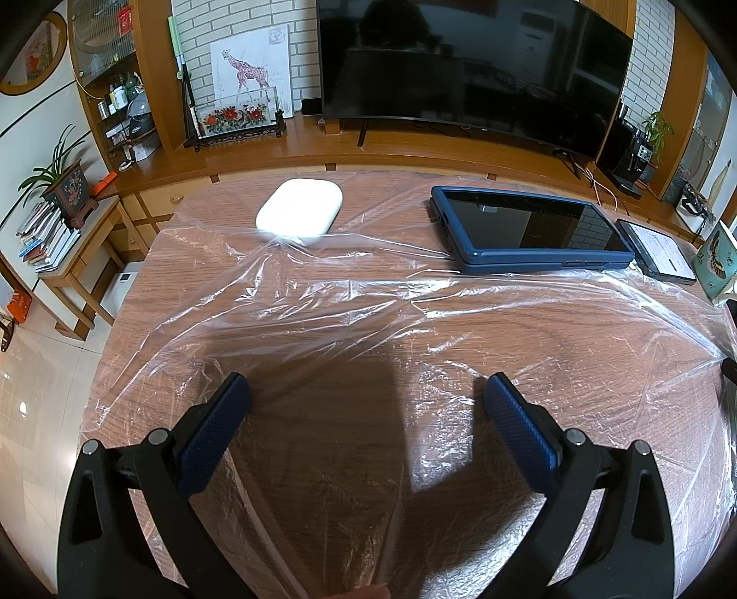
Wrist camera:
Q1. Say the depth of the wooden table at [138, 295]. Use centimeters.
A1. I'd say 13.6 cm.

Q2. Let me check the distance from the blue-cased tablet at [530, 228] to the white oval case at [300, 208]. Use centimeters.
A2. roughly 13.7 cm

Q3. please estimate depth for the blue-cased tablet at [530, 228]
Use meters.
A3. I'd say 0.145 m.

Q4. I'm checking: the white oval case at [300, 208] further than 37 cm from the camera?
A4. no

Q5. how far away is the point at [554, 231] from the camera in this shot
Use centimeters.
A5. That's 14.5 cm.

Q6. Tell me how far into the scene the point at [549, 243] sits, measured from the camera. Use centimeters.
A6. 13.9 cm.

